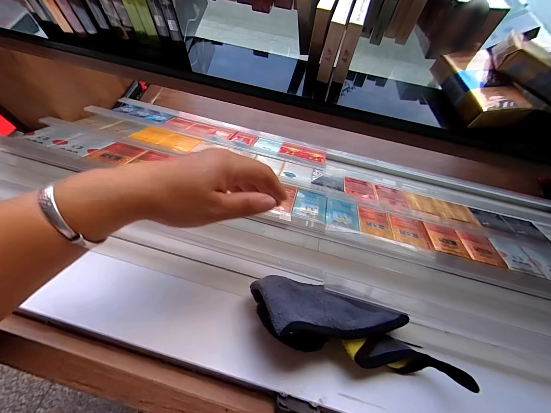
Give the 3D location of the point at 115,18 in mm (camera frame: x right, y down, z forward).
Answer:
(-166, -194, 254)

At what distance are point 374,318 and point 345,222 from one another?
0.620 feet

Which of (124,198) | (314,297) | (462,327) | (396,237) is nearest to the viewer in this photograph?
(124,198)

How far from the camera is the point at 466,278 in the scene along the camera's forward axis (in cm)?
36.0

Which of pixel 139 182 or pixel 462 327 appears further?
pixel 462 327

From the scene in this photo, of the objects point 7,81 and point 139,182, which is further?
point 7,81

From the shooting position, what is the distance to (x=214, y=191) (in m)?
0.184

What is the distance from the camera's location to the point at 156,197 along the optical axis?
170 millimetres

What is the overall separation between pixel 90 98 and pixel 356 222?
2.289 ft

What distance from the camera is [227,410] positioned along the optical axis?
165mm

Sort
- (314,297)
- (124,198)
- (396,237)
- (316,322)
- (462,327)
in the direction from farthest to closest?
(396,237) > (462,327) > (314,297) > (316,322) > (124,198)

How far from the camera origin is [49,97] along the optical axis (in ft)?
1.688

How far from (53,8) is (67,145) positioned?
0.267 metres

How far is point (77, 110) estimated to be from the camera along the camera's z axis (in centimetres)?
57.3

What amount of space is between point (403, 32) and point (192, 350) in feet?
1.338

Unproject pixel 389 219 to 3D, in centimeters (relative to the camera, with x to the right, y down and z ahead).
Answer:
(20.3, 2.3, 43.6)

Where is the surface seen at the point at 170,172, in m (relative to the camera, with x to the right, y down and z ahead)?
(-0.075, -0.024, 0.177)

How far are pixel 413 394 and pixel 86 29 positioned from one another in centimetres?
48.5

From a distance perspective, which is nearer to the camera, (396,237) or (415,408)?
(415,408)

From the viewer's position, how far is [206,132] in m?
0.610

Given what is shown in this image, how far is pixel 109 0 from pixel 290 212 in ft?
1.079

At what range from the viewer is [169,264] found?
0.954 ft

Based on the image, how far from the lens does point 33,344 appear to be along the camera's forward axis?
17.6cm
